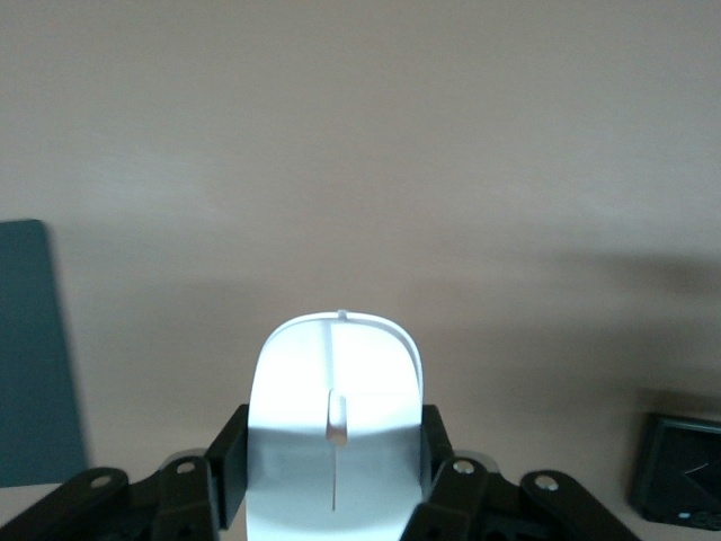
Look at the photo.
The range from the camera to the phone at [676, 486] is 33.0 centimeters.
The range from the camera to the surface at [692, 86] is 30.6 centimeters.
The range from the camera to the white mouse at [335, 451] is 14.4 centimeters.
